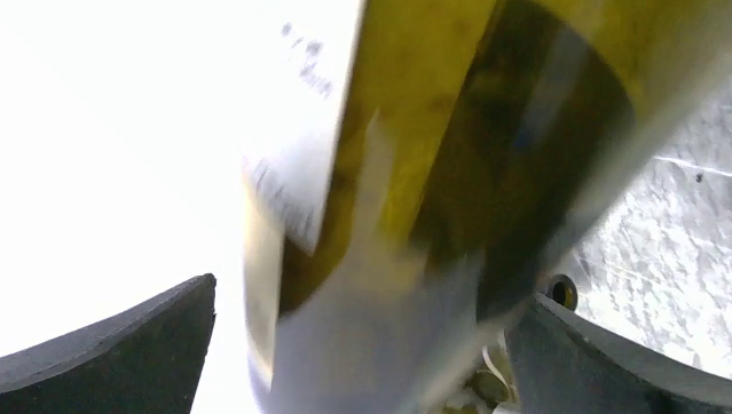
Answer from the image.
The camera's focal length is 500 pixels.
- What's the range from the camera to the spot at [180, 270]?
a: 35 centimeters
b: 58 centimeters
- b
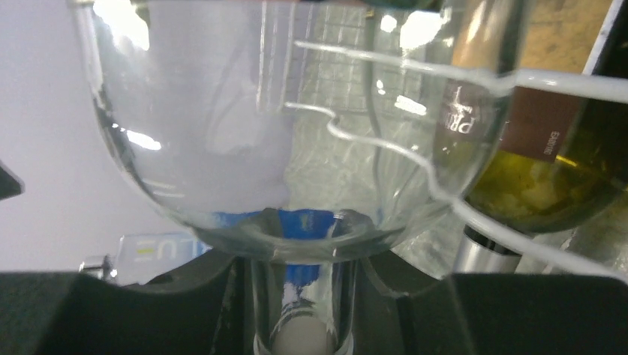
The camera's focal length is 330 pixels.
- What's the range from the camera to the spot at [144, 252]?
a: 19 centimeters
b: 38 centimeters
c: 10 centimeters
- b
